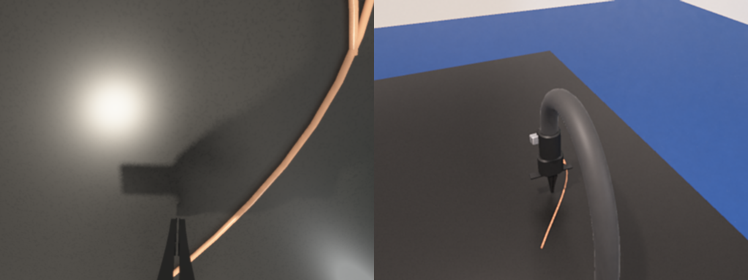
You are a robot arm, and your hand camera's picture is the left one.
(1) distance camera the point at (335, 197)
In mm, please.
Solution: 149 millimeters
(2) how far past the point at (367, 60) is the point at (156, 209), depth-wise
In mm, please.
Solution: 32 millimeters
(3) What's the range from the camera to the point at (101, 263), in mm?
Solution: 166 millimeters
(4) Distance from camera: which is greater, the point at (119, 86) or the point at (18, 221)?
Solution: the point at (18, 221)
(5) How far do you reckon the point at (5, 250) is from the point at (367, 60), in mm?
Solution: 252 millimeters
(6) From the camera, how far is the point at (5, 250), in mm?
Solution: 159 millimeters
